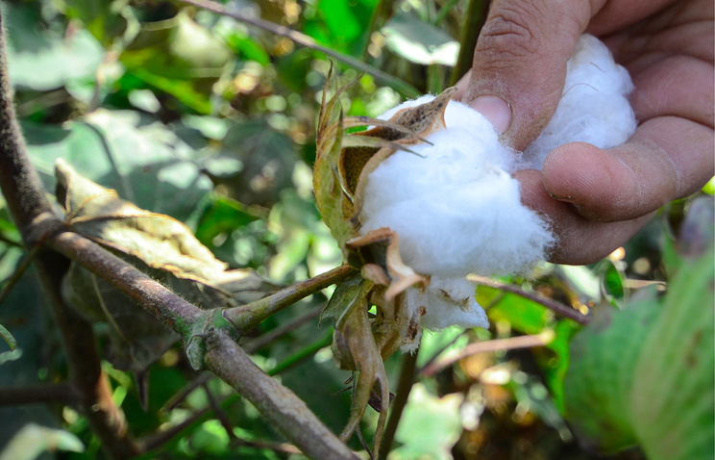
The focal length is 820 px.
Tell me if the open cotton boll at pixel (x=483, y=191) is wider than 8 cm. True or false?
False.

